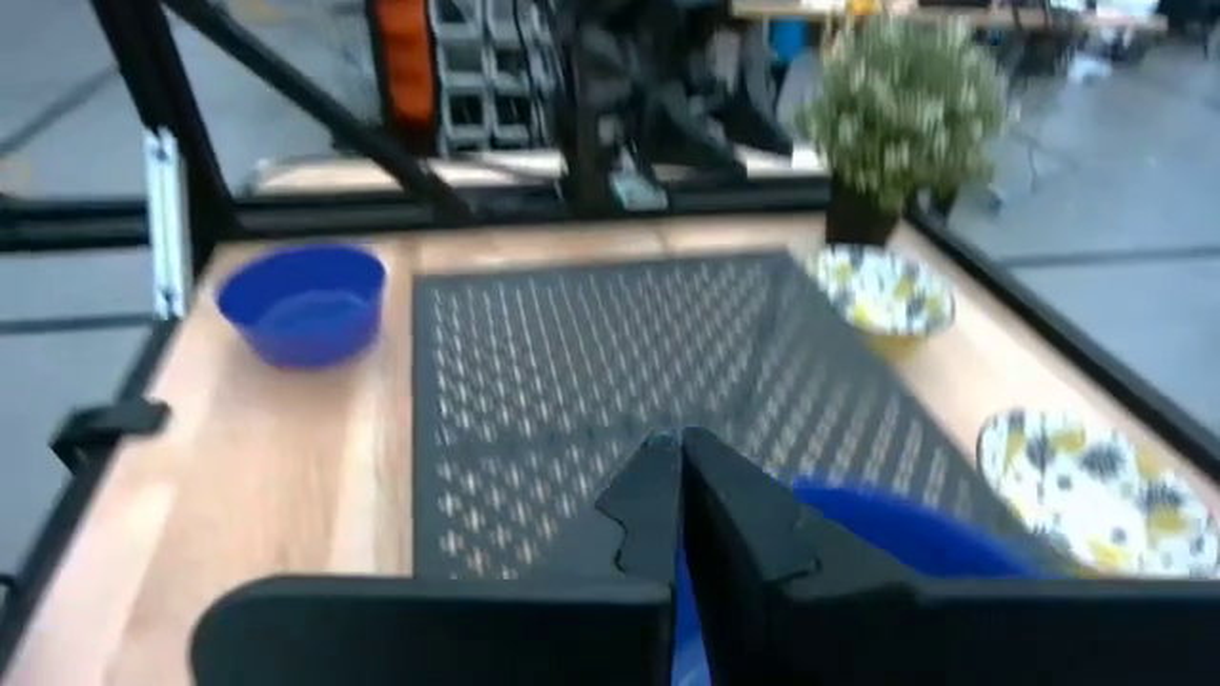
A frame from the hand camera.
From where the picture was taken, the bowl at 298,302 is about 20 in away.
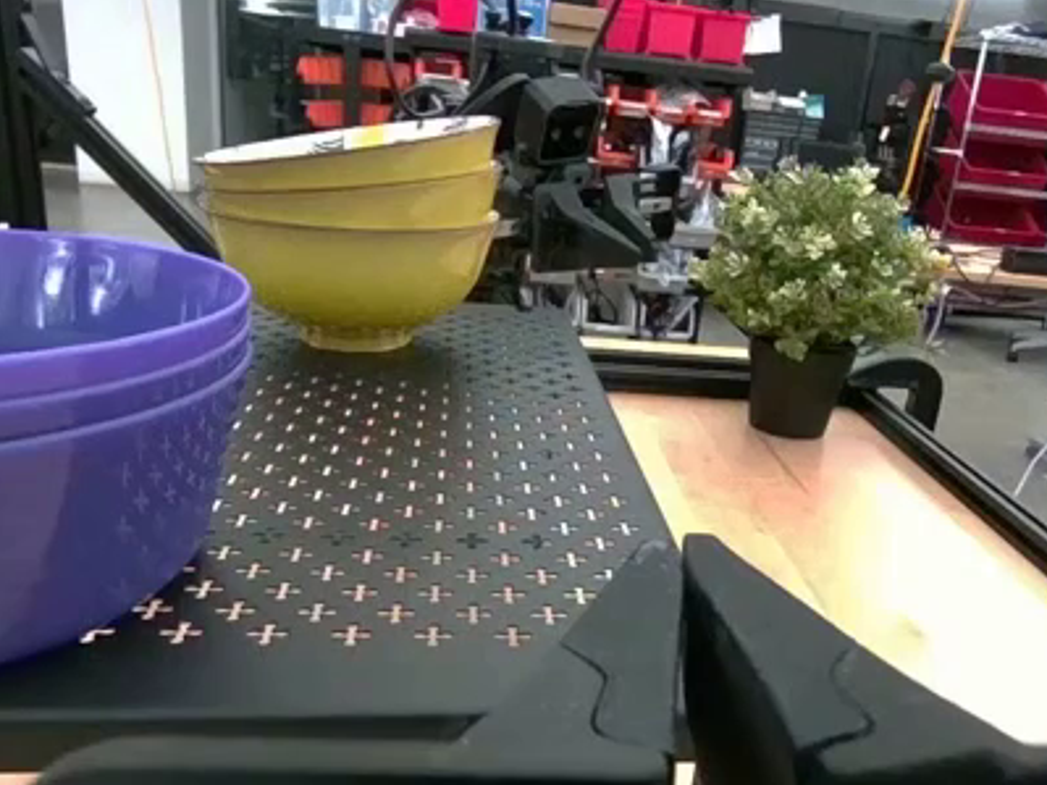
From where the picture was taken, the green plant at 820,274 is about 24 in away.
